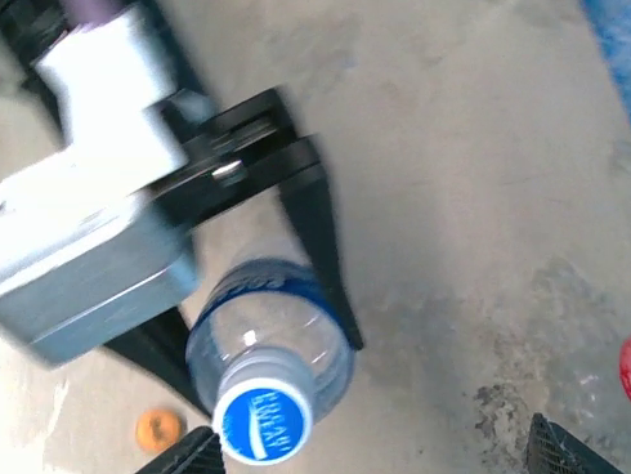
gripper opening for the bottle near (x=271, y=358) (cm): 5.8
